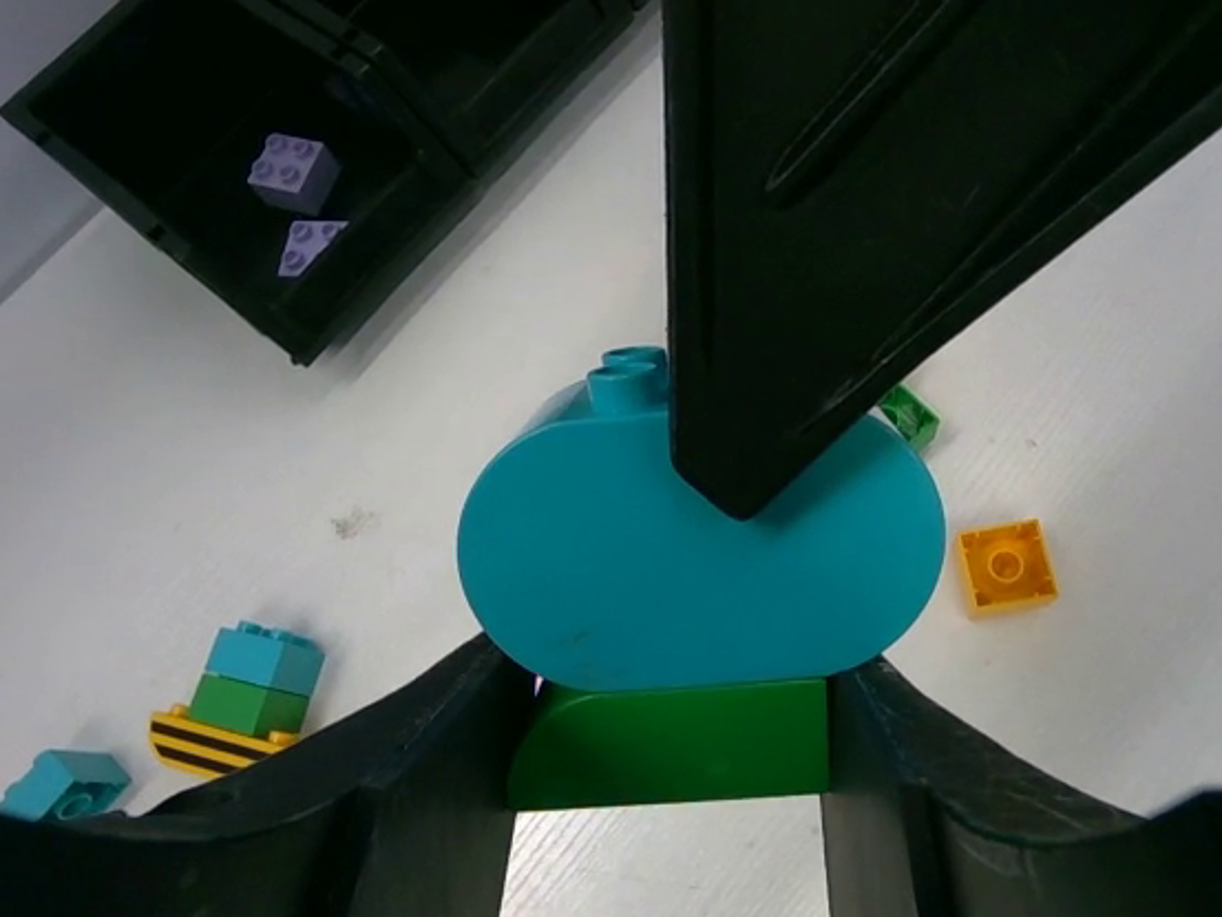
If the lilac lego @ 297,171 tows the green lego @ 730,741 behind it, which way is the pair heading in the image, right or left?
left
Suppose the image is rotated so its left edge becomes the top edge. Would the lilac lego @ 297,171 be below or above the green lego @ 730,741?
above
